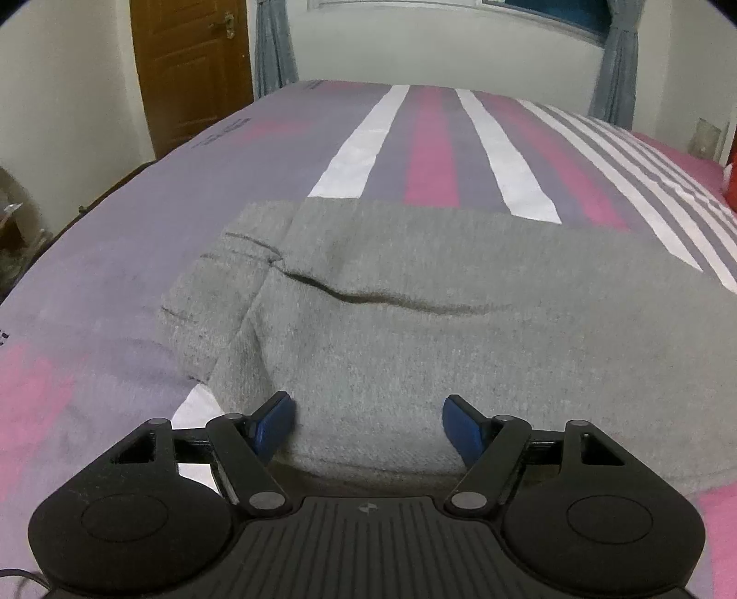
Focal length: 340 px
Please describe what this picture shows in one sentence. A black gripper with blue-tipped fingers is positioned before a piece of grey fabric lying on a bed with a purple, pink and white striped cover, with a door and curtains in the background.
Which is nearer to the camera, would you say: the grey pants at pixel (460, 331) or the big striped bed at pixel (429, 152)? grey pants
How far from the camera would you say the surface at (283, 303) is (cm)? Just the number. 18.2
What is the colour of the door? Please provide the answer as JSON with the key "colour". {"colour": "brown"}
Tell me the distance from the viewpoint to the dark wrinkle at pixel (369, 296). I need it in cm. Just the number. 20.0
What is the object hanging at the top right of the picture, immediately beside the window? It is a curtain.
